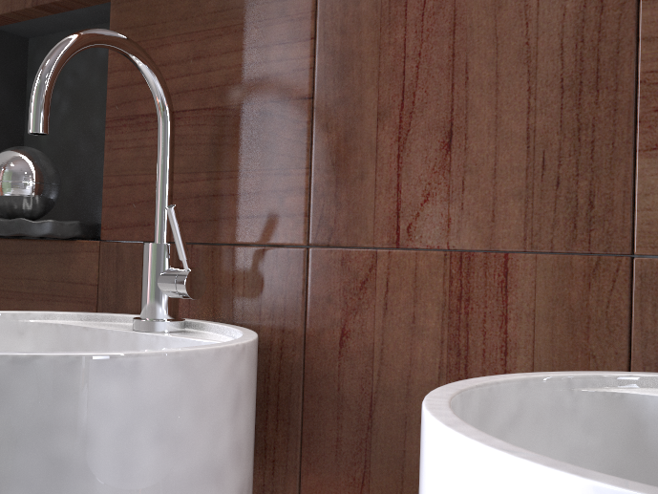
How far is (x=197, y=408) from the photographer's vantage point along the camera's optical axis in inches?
26.3

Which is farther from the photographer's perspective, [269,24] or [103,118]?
[103,118]

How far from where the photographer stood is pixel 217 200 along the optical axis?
0.94 m

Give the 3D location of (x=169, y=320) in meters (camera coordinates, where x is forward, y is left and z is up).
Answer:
(0.90, 0.17, -0.08)

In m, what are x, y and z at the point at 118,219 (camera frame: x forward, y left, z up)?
(1.03, 0.26, 0.03)

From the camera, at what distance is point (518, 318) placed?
75 centimetres

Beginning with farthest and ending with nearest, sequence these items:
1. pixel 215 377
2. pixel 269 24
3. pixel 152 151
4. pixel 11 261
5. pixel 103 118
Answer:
pixel 103 118 → pixel 11 261 → pixel 152 151 → pixel 269 24 → pixel 215 377

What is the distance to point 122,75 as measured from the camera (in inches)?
40.5

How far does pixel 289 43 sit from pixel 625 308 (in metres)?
0.43

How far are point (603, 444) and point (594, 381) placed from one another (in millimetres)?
44

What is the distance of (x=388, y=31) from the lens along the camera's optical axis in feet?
2.71

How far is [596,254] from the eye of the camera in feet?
2.38

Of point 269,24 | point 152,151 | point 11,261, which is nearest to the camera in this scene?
point 269,24

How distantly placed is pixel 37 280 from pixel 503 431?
2.43 feet

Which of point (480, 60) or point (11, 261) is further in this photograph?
point (11, 261)

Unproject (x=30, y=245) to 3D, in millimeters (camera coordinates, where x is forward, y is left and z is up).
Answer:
(1119, 403, 2)

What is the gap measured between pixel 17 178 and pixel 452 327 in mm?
610

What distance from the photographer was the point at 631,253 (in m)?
0.70

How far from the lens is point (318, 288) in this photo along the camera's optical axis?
0.86 metres

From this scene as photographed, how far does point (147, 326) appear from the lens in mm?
890

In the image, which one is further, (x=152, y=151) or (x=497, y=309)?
(x=152, y=151)

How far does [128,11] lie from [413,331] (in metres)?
0.54

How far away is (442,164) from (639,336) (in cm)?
23
